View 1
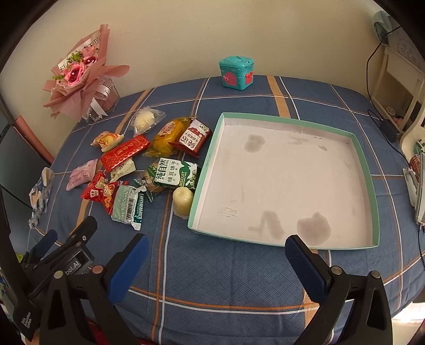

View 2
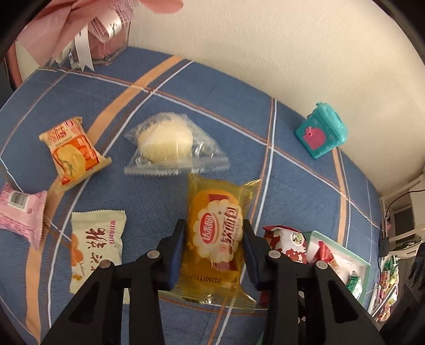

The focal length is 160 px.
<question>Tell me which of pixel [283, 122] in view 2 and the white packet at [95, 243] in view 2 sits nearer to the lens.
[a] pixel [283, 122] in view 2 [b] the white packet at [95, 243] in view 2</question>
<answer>[b] the white packet at [95, 243] in view 2</answer>
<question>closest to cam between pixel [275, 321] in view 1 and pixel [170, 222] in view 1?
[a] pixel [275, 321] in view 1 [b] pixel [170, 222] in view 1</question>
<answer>[a] pixel [275, 321] in view 1</answer>
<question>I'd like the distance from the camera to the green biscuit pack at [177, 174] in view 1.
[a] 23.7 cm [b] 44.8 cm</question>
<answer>[a] 23.7 cm</answer>
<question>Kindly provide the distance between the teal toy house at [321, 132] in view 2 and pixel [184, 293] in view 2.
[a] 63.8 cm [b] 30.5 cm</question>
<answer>[b] 30.5 cm</answer>
